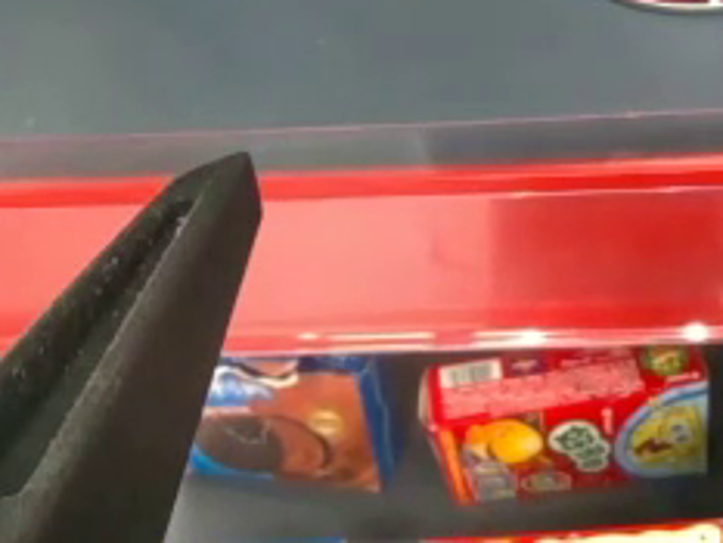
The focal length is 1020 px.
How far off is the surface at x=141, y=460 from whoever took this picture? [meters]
about 0.099 m

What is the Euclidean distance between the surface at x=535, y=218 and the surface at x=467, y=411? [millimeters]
about 329 mm

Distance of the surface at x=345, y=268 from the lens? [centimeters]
about 21.2 cm

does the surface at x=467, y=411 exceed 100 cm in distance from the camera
no

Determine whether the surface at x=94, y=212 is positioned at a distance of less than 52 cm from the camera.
yes

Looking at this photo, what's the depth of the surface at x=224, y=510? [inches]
about 22.9 in

